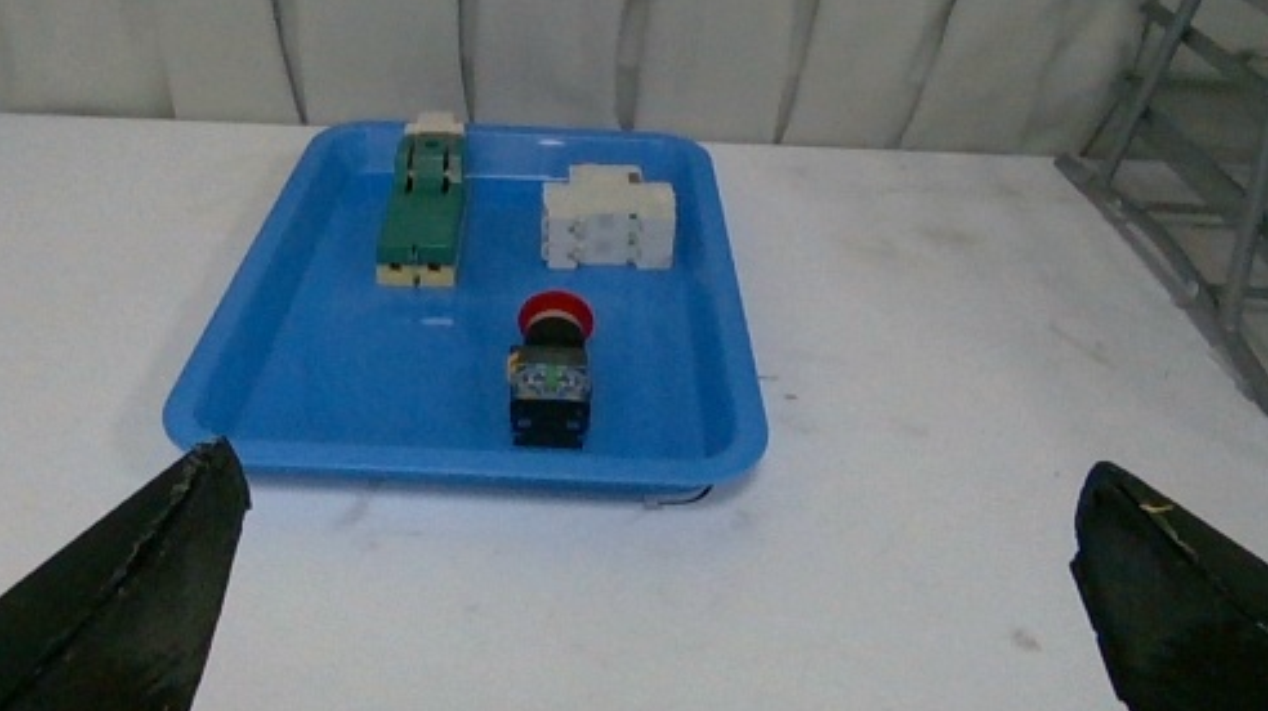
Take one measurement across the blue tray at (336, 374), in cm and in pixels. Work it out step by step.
Actual size ≈ 26.0 cm
Opposite edges: (229, 292), (743, 320)
Size in pixels = √((743 - 229)² + (320 - 292)²) = 515 px
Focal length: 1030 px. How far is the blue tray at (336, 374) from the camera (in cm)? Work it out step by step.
Distance = focal length · actual size / size in pixels = 1030 · 26.0 / 515 = 52.0 cm
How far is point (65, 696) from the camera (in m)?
0.071
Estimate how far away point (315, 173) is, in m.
0.638
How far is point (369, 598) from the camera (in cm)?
40.2
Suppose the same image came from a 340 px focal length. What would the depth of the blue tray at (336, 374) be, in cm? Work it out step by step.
Distance = focal length · actual size / size in pixels = 340 · 26.0 / 515 = 17.2 cm
